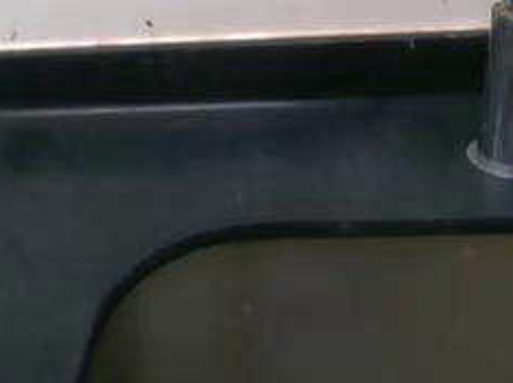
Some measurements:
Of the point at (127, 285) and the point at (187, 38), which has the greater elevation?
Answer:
the point at (187, 38)
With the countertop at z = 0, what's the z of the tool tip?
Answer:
6.3 in
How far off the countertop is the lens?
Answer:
9.2 in
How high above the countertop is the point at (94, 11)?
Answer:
2.6 in
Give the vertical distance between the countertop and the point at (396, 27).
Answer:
1.7 in
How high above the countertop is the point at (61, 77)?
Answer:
1.0 in
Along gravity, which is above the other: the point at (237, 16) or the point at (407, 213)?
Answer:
the point at (237, 16)
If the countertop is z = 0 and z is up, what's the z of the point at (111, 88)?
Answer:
0.6 in
